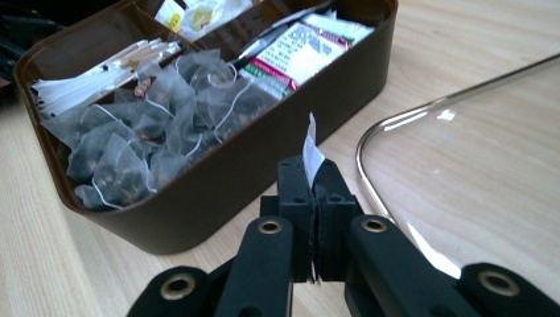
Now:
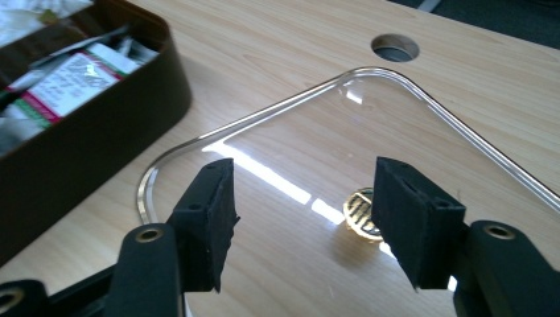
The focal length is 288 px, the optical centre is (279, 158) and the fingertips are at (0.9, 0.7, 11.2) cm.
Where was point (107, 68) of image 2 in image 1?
[329, 34]
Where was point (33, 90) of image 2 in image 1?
[262, 56]
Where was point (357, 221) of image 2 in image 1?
out of view
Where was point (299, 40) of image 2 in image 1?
[499, 13]
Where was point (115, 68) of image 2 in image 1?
[339, 34]
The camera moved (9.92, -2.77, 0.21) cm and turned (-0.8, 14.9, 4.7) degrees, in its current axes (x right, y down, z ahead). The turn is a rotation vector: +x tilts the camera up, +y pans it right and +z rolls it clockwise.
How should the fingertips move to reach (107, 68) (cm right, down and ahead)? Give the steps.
Same point in image 1: (329, 34)
Lens distortion: small
With the camera's turn undone = (329, 34) rotated by (0.8, -14.9, -4.7) degrees = (243, 29)
Disparity in x = 243 − 107 = 136 px
Pixels from centre = 243 − 279 = -36 px
Depth = (focal length × move right − pixels from centre × move ahead) / disparity = (288 × 9.92 − (-36) × 0.21) / 136 = (2856.96 − (-7.56)) / 136 = 2864.52 / 136 = 21.1 cm
Right of the camera = (x − centre x) × depth / focal length = (107 − 279) × 21.1 / 288 = -12.6 cm
Down from the camera = (y − centre y) × depth / focal length = (68 − 158) × 21.1 / 288 = -6.6 cm
Offset = (right, down, depth) − fingertips = (-12.6, -6.6, 21.1) − (0.9, 0.7, 11.2) = (-13.5, -7.3, 9.9) cm
Is that point where the fingertips would close? no
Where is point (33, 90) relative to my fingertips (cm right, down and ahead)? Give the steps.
Same point in image 1: (262, 56)
Lens distortion: small
With the camera's turn undone = (262, 56) rotated by (0.8, -14.9, -4.7) degrees = (174, 51)
Disparity in x = 174 − 33 = 141 px
Pixels from centre = 174 − 279 = -105 px
Depth = (focal length × move right − pixels from centre × move ahead) / disparity = (288 × 9.92 − (-105) × 0.21) / 141 = (2856.96 − (-22.05)) / 141 = 2879.01 / 141 = 20.4 cm
Right of the camera ≈ -17.6 cm
Down from the camera ≈ -4.9 cm
Offset = (right, down, depth) − fingertips = (-17.6, -4.9, 20.4) − (0.9, 0.7, 11.2) = (-18.5, -5.6, 9.2) cm
Is that point where the fingertips would close? no
